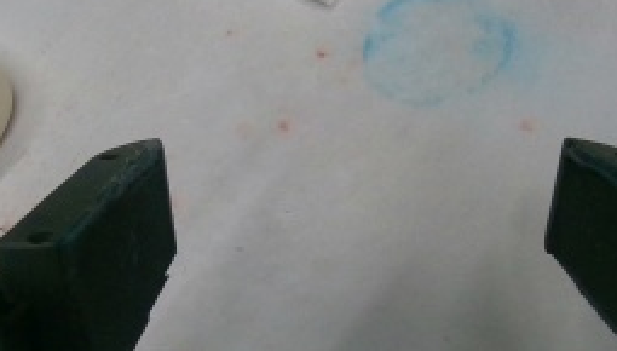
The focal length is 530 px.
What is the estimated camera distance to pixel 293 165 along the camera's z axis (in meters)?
0.156

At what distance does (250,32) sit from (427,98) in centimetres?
7.5

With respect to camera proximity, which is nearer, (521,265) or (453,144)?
(521,265)

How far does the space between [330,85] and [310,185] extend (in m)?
0.036

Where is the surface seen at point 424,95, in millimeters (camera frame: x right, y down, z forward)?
(34, -23, 153)

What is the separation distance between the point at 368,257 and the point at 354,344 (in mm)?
22

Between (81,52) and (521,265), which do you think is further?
(81,52)

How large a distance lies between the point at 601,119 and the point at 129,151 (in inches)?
4.44

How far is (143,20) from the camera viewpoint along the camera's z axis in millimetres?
220

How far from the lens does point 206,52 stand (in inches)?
7.72

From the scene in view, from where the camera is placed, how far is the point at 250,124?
170 mm

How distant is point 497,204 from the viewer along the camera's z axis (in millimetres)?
129

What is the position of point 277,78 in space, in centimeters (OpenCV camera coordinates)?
(-1.0, -3.2, 17.7)

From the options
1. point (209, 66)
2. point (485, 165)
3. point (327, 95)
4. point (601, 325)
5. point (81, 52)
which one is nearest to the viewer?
point (601, 325)

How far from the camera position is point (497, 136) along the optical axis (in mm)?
138

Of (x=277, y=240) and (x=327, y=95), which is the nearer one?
(x=277, y=240)

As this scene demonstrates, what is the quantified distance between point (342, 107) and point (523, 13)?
0.201 feet

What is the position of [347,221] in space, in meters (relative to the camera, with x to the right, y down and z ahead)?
(0.010, 0.012, 0.140)

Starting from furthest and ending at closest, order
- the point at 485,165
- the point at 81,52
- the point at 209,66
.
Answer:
the point at 81,52 → the point at 209,66 → the point at 485,165

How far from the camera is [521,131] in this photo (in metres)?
0.137

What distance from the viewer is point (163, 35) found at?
0.211 metres

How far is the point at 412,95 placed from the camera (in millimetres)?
155

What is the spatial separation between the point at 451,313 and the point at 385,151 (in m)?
0.050
